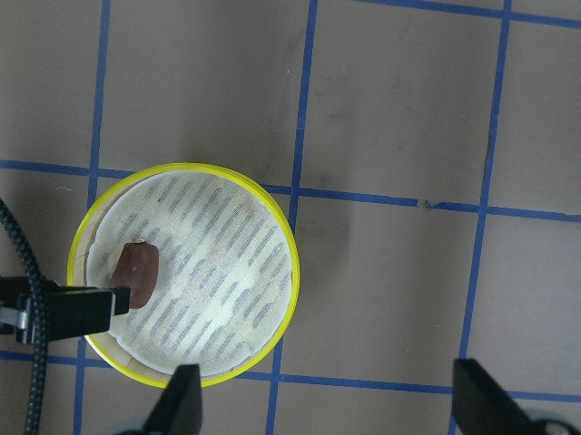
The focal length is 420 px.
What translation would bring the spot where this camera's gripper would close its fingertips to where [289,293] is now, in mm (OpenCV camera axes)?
(-18, 19, 265)

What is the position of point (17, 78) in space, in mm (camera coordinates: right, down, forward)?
(-329, -162, 493)

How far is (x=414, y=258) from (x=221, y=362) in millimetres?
265

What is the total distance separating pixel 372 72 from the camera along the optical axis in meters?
0.509

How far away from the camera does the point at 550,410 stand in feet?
1.821

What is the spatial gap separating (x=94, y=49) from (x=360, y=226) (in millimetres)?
383

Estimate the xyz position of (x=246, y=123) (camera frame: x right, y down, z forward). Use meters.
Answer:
(-0.060, -0.110, 0.508)

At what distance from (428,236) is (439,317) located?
0.106m

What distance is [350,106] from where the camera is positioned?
1.679 ft

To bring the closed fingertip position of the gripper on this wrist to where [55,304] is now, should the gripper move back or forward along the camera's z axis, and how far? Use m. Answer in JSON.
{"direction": "forward", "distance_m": 0.094}

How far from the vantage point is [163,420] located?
0.110 m

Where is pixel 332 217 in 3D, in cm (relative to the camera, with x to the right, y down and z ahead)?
(4.6, 0.4, 52.2)

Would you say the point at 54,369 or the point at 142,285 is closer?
the point at 142,285

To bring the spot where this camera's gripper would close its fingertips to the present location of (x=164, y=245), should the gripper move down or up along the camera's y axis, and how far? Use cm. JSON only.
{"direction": "up", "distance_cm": 2.9}

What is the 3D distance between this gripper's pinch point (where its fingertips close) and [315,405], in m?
0.426

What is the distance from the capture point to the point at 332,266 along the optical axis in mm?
527

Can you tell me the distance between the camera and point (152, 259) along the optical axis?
1.356 feet

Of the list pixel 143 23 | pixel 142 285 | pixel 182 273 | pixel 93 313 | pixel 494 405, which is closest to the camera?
pixel 494 405

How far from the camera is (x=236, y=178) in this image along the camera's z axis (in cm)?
39.1

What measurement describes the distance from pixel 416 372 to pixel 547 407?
18.7 centimetres

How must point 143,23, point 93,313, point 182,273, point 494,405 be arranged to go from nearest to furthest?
1. point 494,405
2. point 93,313
3. point 182,273
4. point 143,23

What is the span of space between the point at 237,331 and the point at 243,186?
0.157m

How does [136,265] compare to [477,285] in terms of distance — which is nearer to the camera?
[136,265]

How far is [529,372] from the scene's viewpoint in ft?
1.802

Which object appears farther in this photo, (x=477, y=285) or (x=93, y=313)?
(x=477, y=285)

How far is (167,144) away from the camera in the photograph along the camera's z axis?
19.94 inches

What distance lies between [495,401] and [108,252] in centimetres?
39.8
